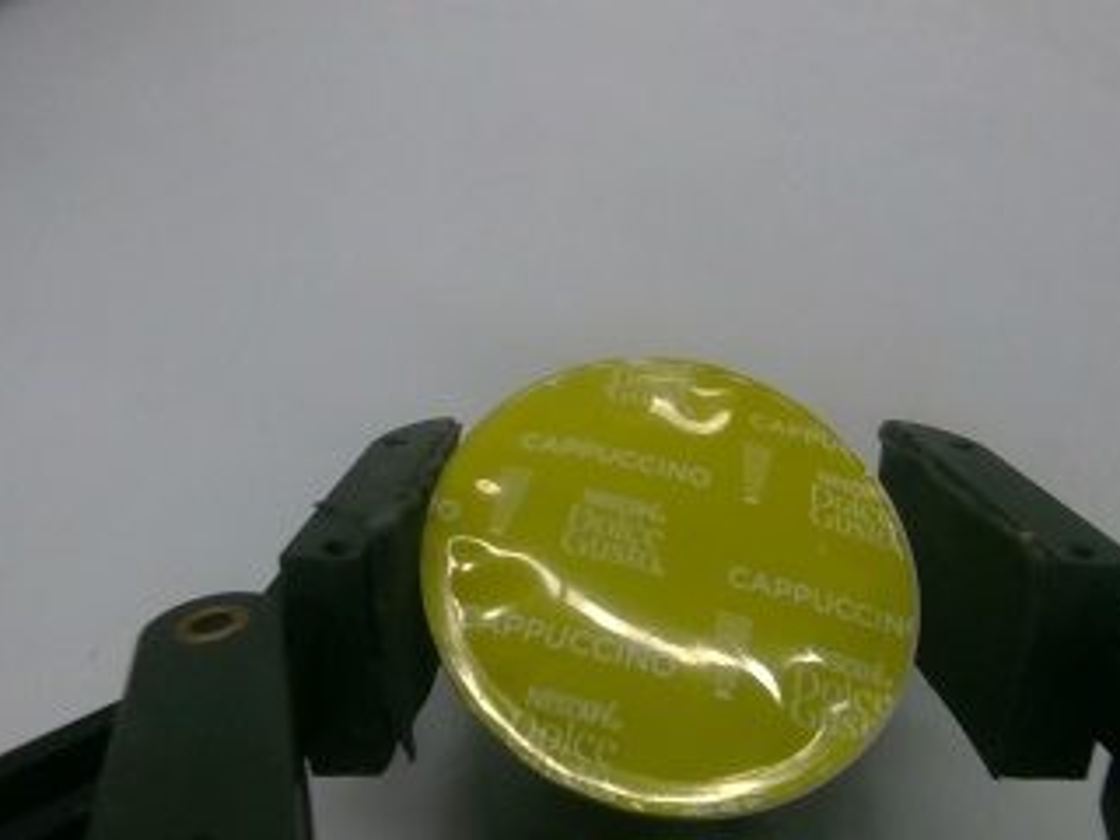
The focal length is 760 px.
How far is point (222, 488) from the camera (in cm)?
12.5
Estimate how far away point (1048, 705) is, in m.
0.07
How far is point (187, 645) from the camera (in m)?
0.06
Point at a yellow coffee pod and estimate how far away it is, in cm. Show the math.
Position in the image: (673, 586)
Edges: (425, 589), (915, 589)
Size in pixels = 915 - 425 = 490 px
True size ~ 4.4 cm
Distance = focal length * true size / size in pixels = 760 * 4.4 / 490 = 6.8 cm
